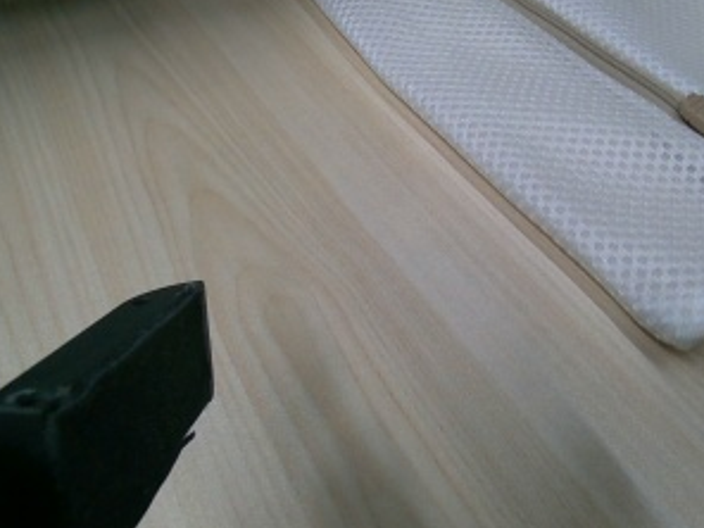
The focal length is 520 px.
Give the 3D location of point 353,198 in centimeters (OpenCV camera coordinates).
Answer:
(0.1, -2.1, 16.5)

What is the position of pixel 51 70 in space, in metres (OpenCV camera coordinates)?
(-0.121, -0.079, 0.222)

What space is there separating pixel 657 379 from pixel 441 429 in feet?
0.181

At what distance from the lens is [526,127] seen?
0.562ft

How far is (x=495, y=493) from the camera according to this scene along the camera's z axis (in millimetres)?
113

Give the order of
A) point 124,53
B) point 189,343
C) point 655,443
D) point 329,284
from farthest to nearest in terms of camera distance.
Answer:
point 124,53 > point 329,284 > point 655,443 > point 189,343

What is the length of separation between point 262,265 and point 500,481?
0.287 ft

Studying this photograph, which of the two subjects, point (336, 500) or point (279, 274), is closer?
point (336, 500)

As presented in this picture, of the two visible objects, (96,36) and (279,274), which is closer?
(279,274)

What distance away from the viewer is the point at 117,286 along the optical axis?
6.24 inches

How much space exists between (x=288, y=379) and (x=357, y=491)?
33 millimetres

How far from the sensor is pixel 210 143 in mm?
186

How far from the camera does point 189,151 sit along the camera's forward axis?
0.186 metres

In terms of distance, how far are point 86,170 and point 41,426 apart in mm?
149

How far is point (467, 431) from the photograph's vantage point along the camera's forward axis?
12.1cm

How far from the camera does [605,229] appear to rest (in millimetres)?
145

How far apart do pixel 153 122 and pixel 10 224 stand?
57 millimetres

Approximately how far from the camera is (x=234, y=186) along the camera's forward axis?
17.4 cm

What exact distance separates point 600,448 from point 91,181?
175 millimetres

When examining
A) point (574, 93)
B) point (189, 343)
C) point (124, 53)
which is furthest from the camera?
point (124, 53)

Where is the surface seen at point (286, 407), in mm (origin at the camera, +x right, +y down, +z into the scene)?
(-16, 36, 131)

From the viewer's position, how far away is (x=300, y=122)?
187mm

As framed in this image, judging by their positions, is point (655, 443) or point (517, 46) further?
point (517, 46)
